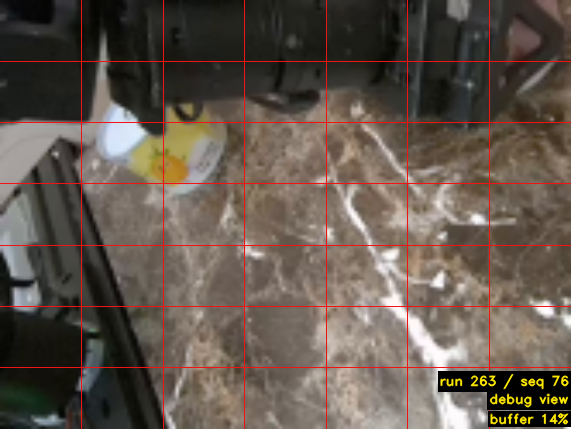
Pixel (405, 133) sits 33.3 cm from the camera.
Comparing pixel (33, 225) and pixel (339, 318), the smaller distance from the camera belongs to pixel (339, 318).
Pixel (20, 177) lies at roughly 69.4 cm from the camera.
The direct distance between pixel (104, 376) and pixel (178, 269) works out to 8.4 cm.
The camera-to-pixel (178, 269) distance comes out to 43.6 cm.
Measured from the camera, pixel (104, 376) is 42.0 cm away.
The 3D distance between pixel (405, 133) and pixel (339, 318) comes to 12.2 cm.
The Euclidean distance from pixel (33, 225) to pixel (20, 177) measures 10.1 cm.
